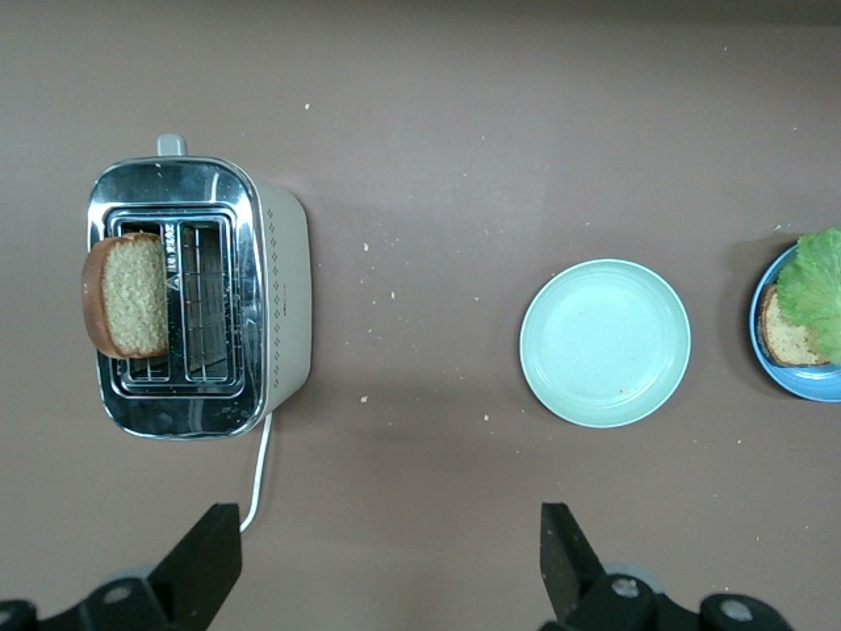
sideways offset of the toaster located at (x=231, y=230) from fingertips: 15.2 centimetres left
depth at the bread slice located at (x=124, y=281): 41.0 centimetres
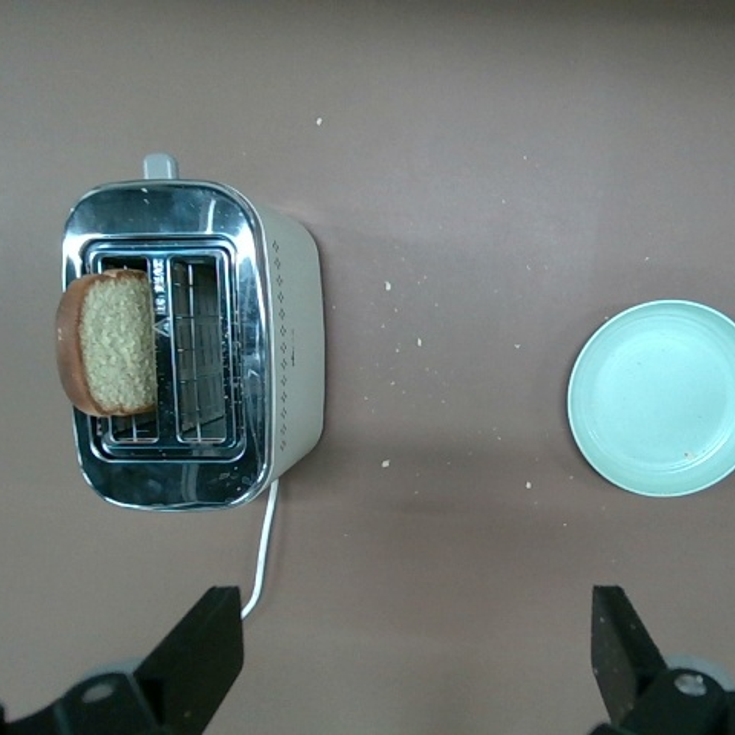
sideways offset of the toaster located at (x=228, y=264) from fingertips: 15.4 centimetres left
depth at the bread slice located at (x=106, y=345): 41.0 centimetres
